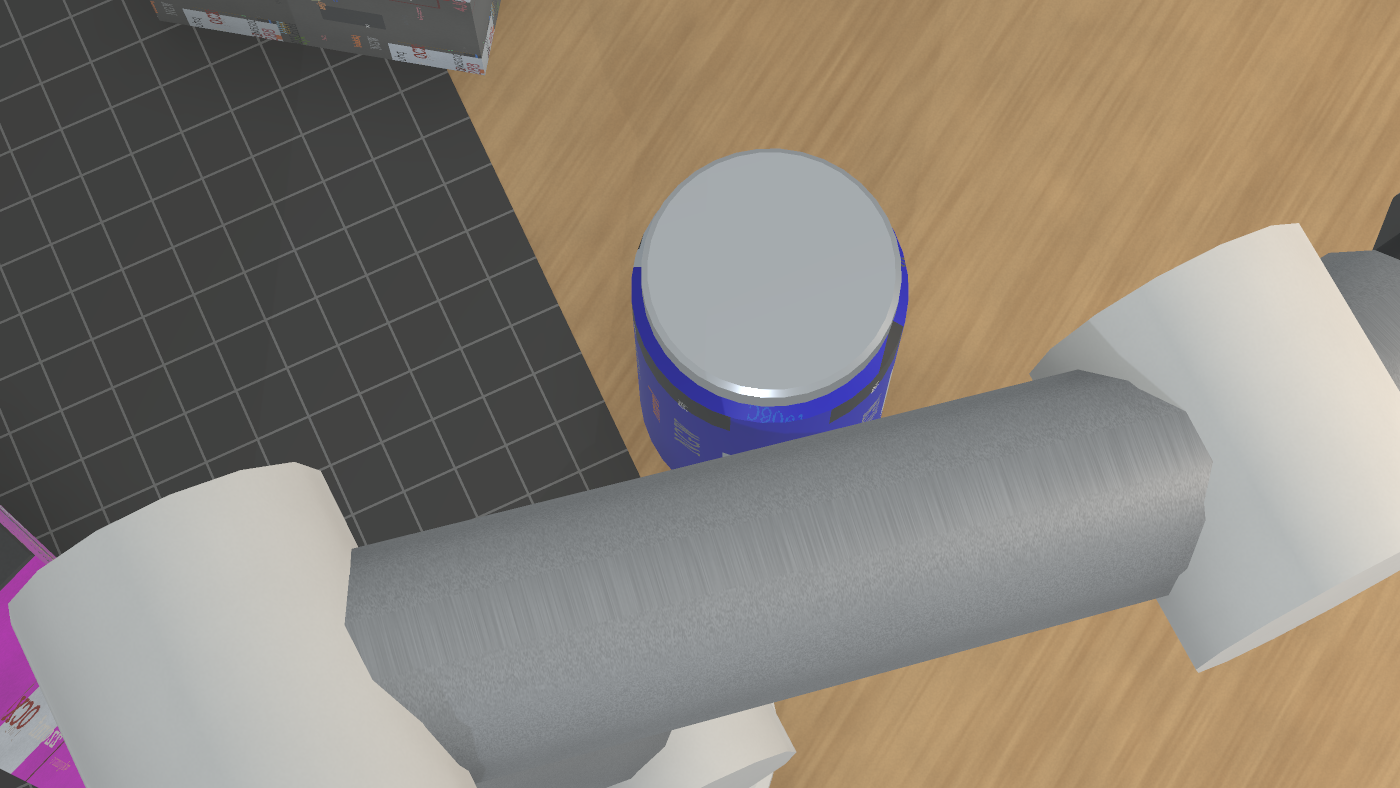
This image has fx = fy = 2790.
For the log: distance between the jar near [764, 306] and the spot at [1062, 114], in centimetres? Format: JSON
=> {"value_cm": 22.6}
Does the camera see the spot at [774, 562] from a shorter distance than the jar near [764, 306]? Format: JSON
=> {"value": true}
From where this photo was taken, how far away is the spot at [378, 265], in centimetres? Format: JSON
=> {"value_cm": 102.7}
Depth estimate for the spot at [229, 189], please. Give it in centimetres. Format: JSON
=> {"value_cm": 103.5}
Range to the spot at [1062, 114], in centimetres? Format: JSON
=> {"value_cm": 104.2}
